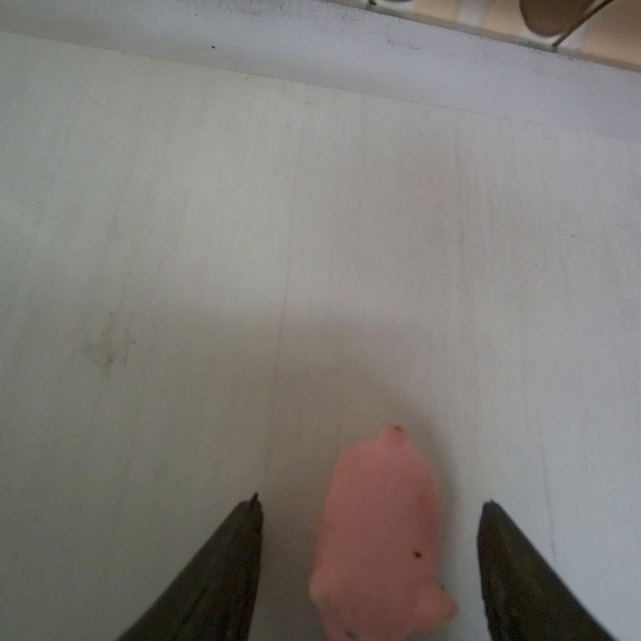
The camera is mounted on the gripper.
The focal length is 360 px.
What vertical correction in the tool frame aligns the tool tip with the peach-pink toy seen at (379, 597) in millimeters? down by 2
